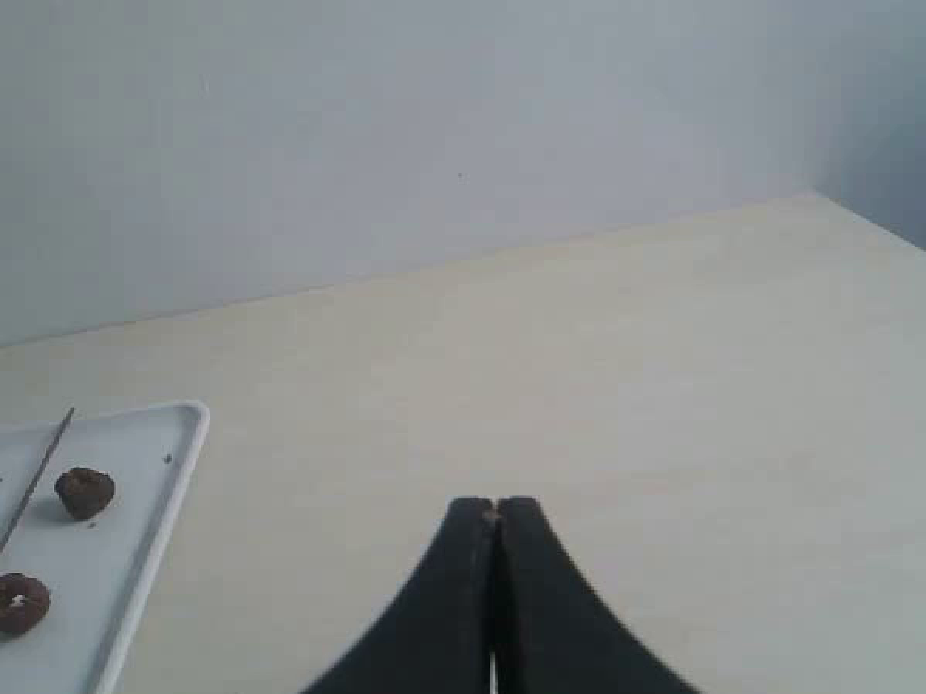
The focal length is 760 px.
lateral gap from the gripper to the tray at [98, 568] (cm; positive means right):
-20.2
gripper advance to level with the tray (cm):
23.4
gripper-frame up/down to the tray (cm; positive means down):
+17.9
